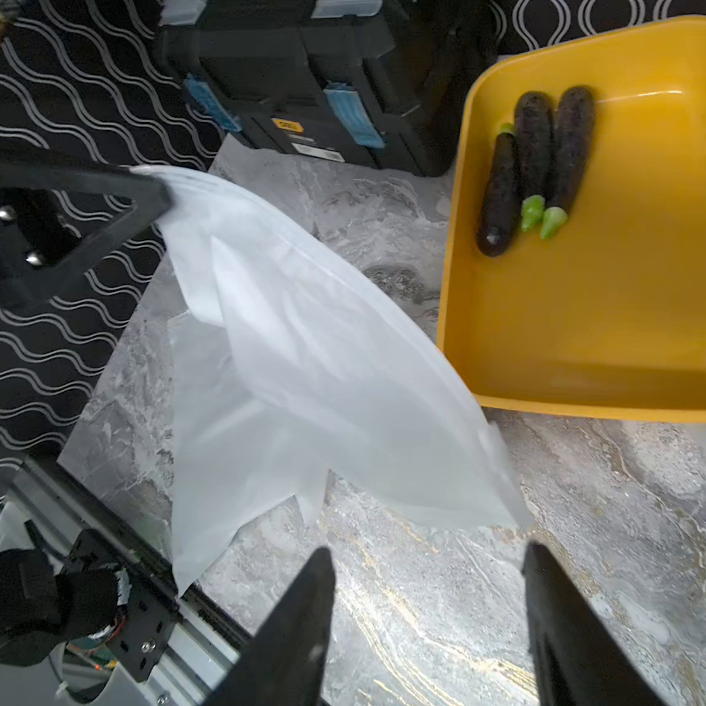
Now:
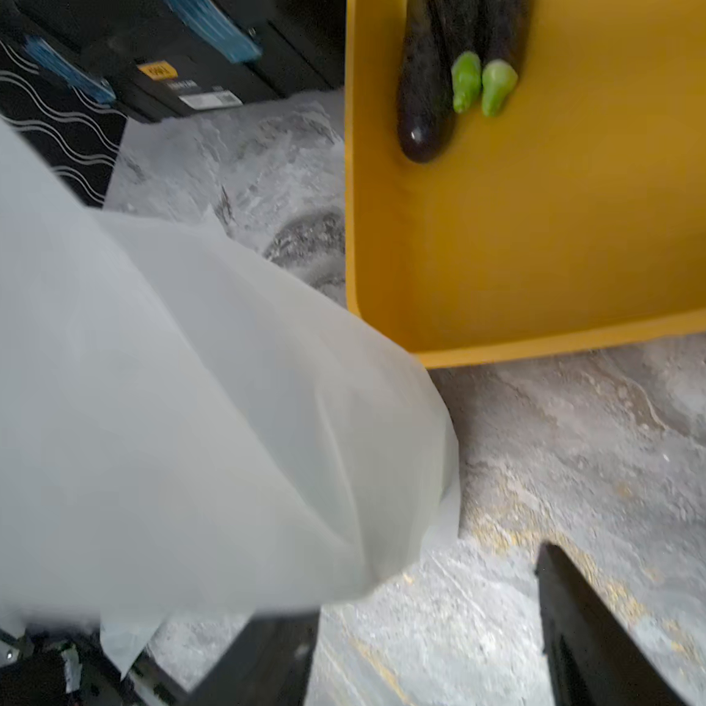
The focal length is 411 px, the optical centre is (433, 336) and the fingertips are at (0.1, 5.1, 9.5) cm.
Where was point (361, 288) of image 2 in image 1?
[447, 336]
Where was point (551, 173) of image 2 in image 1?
[579, 291]
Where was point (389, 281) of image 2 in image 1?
[461, 337]
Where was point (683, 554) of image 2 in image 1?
[628, 557]
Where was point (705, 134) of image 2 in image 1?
[680, 296]
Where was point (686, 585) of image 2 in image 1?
[627, 576]
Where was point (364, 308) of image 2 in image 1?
[446, 351]
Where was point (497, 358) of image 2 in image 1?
[526, 409]
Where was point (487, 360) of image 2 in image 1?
[519, 409]
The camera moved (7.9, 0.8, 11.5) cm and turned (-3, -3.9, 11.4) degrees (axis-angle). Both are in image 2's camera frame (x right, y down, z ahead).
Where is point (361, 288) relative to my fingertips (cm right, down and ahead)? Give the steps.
Same point in image 1: (447, 336)
Lens distortion: small
Corrected for the turn = (447, 336) rotated by (3, 3.9, -11.4) degrees = (473, 309)
Disparity in x = 473 - 361 = 112 px
Pixels from centre = 473 - 433 = 40 px
Depth = (focal length * move right - pixels from centre * move ahead) / disparity = (411 * 7.9 - 40 * 11.5) / 112 = (3246.9 - 460) / 112 = 2786.9 / 112 = 24.9 cm
Right of the camera ~ -4.3 cm
Down from the camera ~ -2.7 cm
Offset = (right, down, depth) - fingertips = (-4.3, -2.7, 24.9) - (0.1, 5.1, 9.5) = (-4.4, -7.8, 15.4) cm
Would closing now pinch that exact spot? no
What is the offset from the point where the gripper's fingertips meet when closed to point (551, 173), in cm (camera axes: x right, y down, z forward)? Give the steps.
Same point in image 1: (579, 291)
Lens distortion: small, but non-square pixels can throw off triangulation
Depth by eye ~ 27.9 cm
Right of the camera ~ 8.0 cm
Down from the camera ~ -10.3 cm
Offset = (right, down, depth) - fingertips = (8.0, -10.3, 27.9) - (0.1, 5.1, 9.5) = (7.9, -15.4, 18.4) cm
Would closing now pinch that exact spot? no
